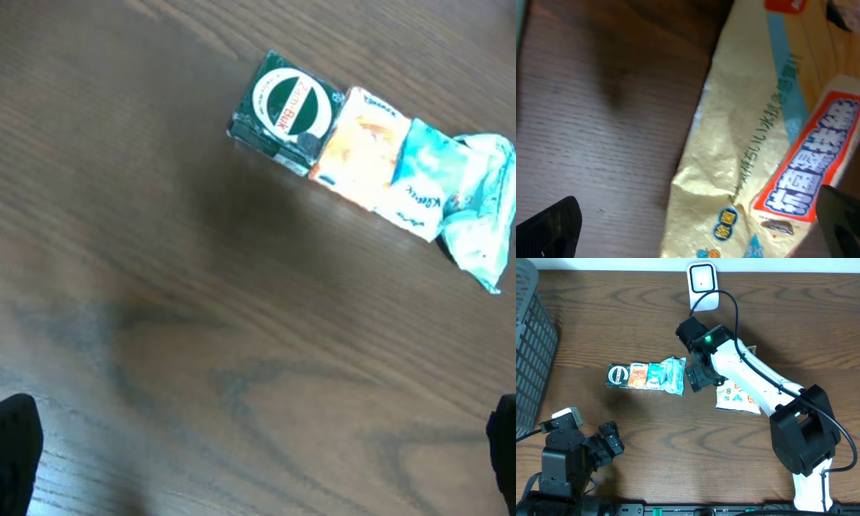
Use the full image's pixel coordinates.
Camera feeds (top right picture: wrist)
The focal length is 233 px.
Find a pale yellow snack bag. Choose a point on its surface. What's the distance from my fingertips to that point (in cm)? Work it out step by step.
Where the fingertips would meet: at (691, 213), depth ~ 9.5 cm
Pale yellow snack bag: at (780, 129), depth ~ 11.3 cm
Forward = object depth - fingertip depth = 11.3 - 9.5 = 1.8 cm
Right of the fingertips ~ 4.3 cm
Down from the fingertips ~ -3.4 cm
Distance = sqrt(forward**2 + right**2 + down**2) = sqrt(1.8**2 + 4.3**2 + (-3.4)**2) = 5.8 cm
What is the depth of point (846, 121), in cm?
11.3
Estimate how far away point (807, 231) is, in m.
0.14
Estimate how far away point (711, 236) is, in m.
0.14
